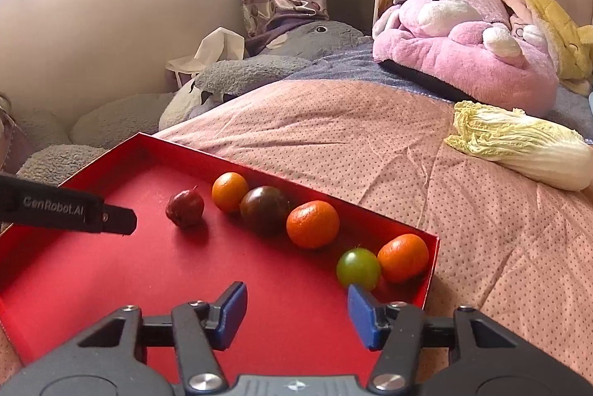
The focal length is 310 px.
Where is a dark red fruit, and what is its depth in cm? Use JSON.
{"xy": [185, 208], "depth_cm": 24.3}
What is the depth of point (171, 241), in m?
0.25
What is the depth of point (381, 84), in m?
0.48
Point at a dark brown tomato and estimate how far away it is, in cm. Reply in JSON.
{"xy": [264, 210], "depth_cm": 24.1}
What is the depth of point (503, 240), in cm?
24.5
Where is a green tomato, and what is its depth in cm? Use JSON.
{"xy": [358, 269], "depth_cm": 20.5}
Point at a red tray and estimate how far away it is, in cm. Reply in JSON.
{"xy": [91, 272], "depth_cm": 21.7}
